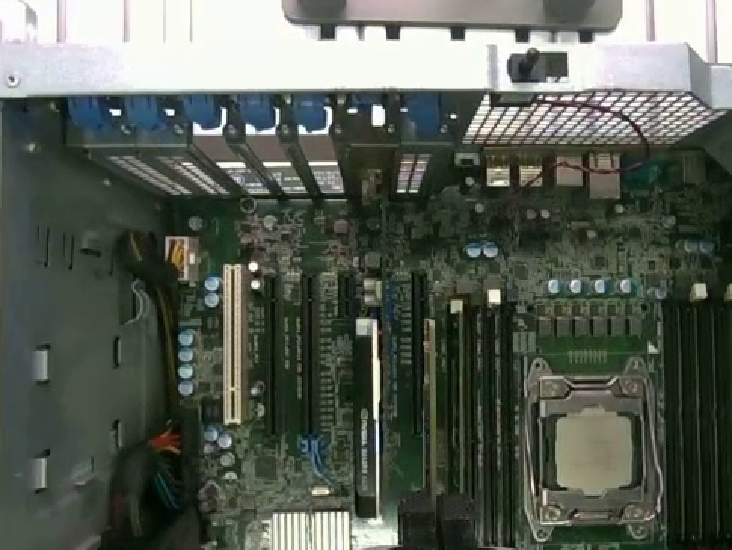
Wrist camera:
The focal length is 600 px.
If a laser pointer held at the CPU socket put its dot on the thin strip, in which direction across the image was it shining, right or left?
Left.
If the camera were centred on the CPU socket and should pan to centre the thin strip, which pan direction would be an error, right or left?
Right.
